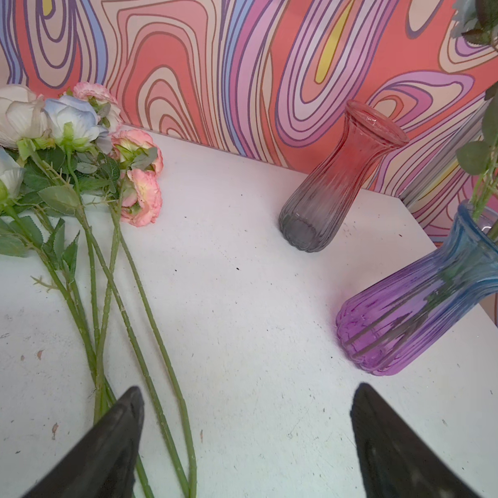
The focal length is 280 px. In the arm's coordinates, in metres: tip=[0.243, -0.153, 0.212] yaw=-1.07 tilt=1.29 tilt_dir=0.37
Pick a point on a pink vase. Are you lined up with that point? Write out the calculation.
Pink vase: pixel (335, 181)
Spot straight below the gripper: (140, 492)
Gap right in the picture ≈ 0.179 m
Gap up in the picture ≈ 0.329 m
Picture right, in the arm's axes = (cos(yaw), sin(yaw)) = (cos(-1.07), sin(-1.07)) = (0.480, -0.877)
Picture up, in the arm's axes = (-sin(yaw), cos(yaw)) = (0.877, 0.480)
Move = gap right × picture right + gap up × picture up = 0.179 × (0.480, -0.877) + 0.329 × (0.877, 0.480) = (0.374, 0.001) m
New position = tip + move = (0.243, -0.153) + (0.374, 0.001) = (0.617, -0.152) m
Length of the move = √(0.374² + 0.001²) = 0.374 m
Lined up (within 0.02 m)? 0.374 ≥ 0.02, so no
